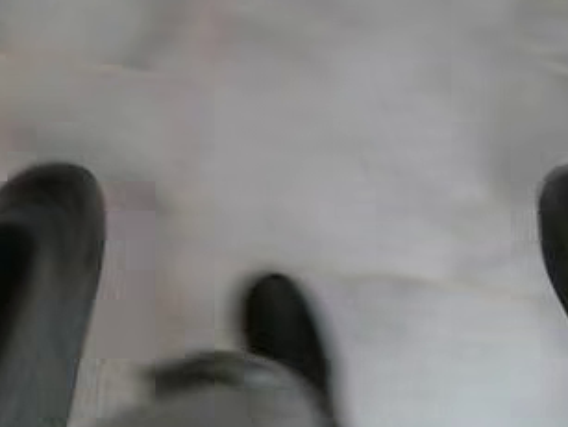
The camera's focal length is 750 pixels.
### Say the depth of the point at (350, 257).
About 66.6 cm.

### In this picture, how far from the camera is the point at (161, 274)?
About 68.5 cm.

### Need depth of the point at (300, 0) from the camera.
About 75.9 cm.

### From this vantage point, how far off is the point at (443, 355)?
About 64.4 cm.

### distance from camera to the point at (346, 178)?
About 68.2 cm.

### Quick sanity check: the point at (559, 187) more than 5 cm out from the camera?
Yes.

